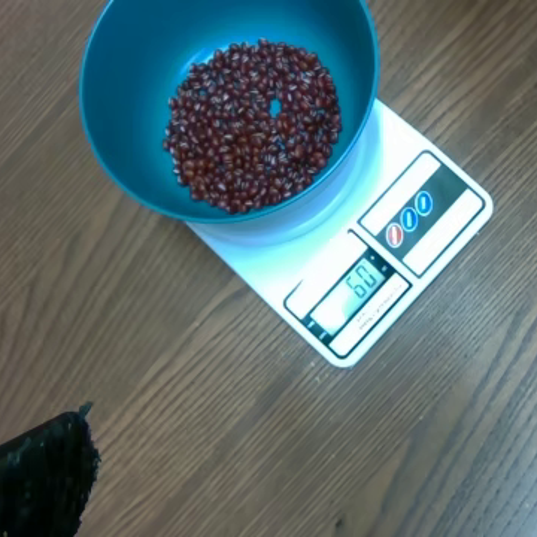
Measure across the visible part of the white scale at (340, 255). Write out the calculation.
Real size ≈ 15.2 cm
Opposite edges: (266, 300), (424, 137)
Size in the image = √((424 − 266)² + (300 − 137)²) = 227 px
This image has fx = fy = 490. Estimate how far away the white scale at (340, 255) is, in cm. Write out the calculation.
Depth = focal length × real size / size in the image = 490 × 15.2 / 227 = 32.8 cm
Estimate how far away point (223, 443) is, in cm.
33.2
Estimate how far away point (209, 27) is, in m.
0.319
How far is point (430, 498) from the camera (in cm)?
31.1
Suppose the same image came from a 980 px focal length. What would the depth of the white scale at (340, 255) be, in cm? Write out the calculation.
Depth = focal length × real size / size in the image = 980 × 15.2 / 227 = 65.6 cm
